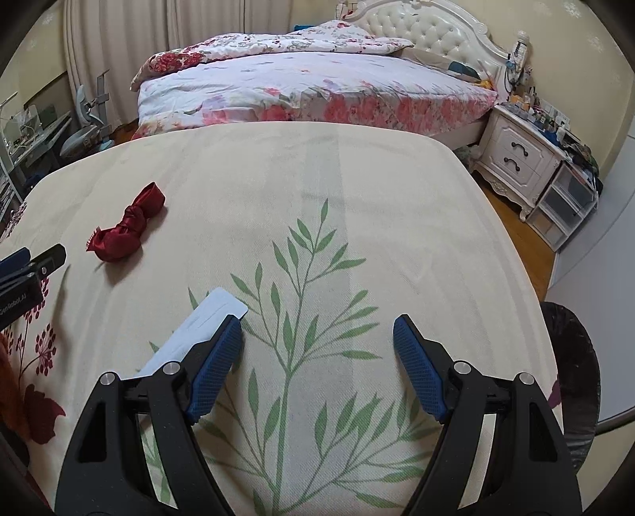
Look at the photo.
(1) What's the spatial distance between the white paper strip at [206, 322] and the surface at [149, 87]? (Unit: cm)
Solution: 105.0
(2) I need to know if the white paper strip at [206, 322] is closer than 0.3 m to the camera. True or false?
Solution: true
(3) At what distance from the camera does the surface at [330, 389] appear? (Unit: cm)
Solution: 10.4
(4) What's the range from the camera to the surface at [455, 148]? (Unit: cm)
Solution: 108.7
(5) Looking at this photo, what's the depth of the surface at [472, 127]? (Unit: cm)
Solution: 99.6
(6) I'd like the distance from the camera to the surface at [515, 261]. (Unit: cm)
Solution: 15.3
